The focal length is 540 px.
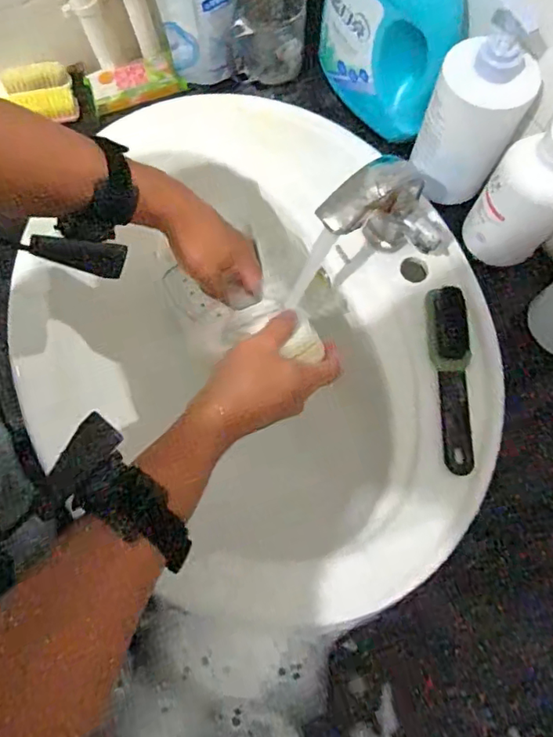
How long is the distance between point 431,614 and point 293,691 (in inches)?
4.85

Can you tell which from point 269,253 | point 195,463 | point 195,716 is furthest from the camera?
point 269,253

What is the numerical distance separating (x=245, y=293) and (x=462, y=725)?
14.61 inches

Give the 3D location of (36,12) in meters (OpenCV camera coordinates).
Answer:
(-0.267, -0.394, 0.523)

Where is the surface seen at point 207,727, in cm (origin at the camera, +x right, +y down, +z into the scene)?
(-5.3, 25.9, 48.0)

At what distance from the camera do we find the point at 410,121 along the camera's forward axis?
0.555 metres

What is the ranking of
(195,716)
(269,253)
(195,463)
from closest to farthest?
(195,463)
(195,716)
(269,253)

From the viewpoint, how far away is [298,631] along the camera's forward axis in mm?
484

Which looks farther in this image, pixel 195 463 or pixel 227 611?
pixel 227 611

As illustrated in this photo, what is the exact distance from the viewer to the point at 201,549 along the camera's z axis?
1.677ft

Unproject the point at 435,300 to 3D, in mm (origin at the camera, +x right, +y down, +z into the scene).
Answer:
(154, -72, 530)

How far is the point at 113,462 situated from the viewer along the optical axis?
1.308 feet

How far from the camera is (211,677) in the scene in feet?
1.581

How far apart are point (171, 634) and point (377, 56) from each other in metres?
0.559

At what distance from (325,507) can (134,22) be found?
0.553 m

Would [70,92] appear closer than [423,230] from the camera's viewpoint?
No

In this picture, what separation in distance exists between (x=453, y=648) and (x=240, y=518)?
19.4cm

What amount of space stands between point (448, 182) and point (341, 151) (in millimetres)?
128

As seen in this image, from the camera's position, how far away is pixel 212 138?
1.923 feet

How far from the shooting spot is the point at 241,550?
20.06 inches

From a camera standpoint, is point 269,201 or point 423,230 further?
point 269,201

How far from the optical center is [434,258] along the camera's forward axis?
0.545 metres

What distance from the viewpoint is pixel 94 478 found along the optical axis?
0.395 meters
